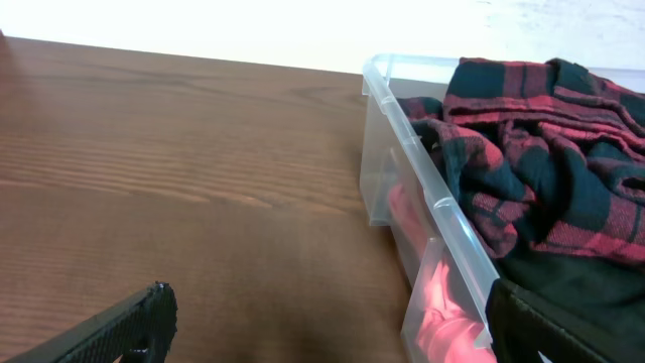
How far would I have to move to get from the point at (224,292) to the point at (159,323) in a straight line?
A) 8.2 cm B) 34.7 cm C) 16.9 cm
C
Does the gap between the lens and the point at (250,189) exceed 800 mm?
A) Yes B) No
B
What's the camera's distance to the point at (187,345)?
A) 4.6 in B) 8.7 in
B
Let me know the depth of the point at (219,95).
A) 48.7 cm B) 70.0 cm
A
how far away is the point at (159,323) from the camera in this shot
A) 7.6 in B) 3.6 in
B
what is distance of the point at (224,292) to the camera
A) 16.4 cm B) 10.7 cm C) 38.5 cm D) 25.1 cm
D
